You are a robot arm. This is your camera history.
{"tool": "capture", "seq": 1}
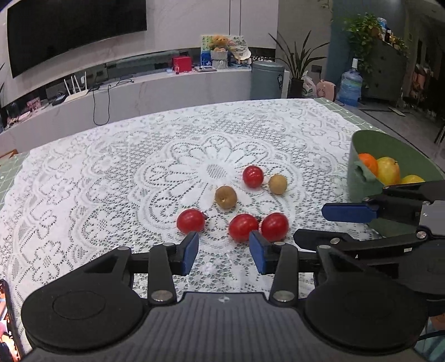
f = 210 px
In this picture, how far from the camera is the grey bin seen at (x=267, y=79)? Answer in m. 1.37 m
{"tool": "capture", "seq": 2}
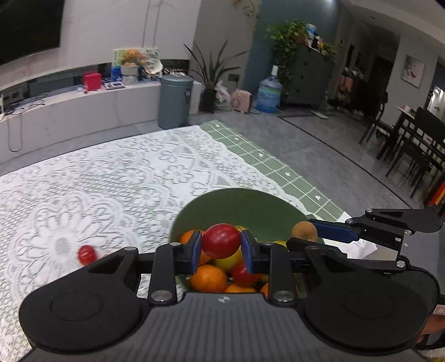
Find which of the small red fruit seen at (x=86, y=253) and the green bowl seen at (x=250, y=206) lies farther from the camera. the green bowl
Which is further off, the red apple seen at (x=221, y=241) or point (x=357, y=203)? point (x=357, y=203)
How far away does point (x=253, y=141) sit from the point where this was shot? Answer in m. 1.63 m
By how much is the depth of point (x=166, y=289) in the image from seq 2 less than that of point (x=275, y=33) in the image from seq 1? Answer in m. 1.49 m
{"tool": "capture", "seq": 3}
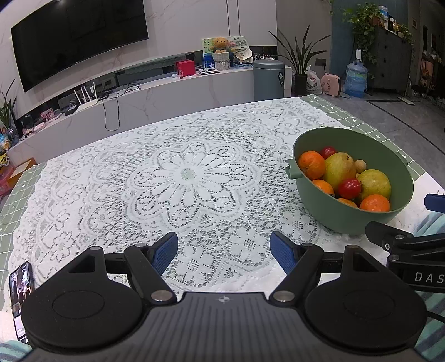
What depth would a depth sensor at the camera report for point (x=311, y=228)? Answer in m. 0.27 m
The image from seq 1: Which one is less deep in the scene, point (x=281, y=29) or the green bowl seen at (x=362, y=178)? the green bowl seen at (x=362, y=178)
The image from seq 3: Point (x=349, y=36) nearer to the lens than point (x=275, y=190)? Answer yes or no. no
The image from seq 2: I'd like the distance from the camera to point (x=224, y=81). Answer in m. 2.13 m
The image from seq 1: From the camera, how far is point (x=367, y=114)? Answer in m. 1.80 m
